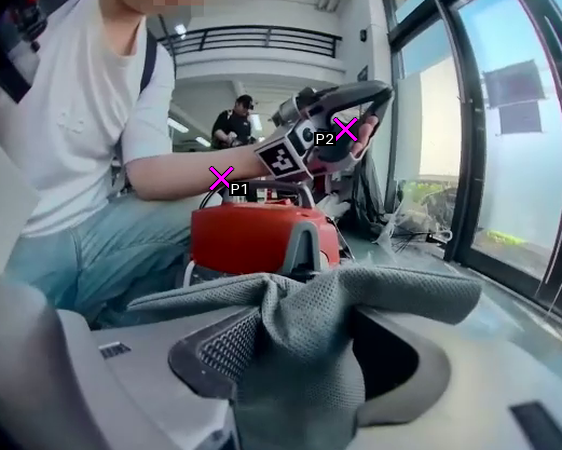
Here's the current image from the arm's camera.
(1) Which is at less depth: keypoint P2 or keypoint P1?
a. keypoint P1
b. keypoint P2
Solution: b. keypoint P2
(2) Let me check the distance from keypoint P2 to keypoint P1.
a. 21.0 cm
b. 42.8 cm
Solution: a. 21.0 cm
